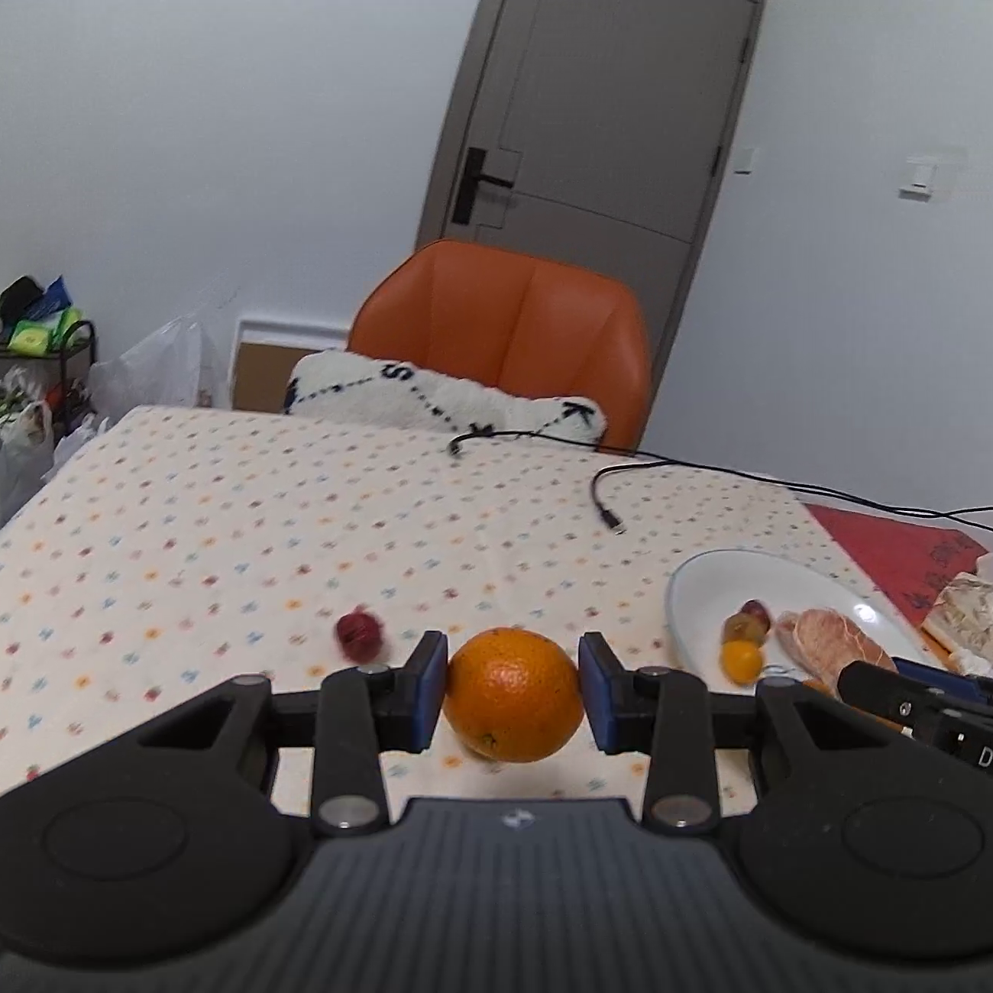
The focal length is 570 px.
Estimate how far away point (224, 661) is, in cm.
23.8
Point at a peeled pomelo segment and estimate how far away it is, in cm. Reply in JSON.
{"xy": [824, 642], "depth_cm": 21.8}
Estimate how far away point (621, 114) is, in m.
1.363
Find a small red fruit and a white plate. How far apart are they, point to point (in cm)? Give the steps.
Small red fruit: at (358, 636), depth ≈ 25.6 cm
White plate: at (706, 589), depth ≈ 34.6 cm
Gap in the image plane ≈ 19.5 cm
Depth gap = 34.6 − 25.6 = 9.0 cm
Total distance = √(gap in the image plane² + depth gap²) = √(19.5² + 9.0²) = 21.5 cm
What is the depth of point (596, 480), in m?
0.516
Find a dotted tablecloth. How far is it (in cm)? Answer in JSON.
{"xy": [217, 535], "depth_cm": 31.5}
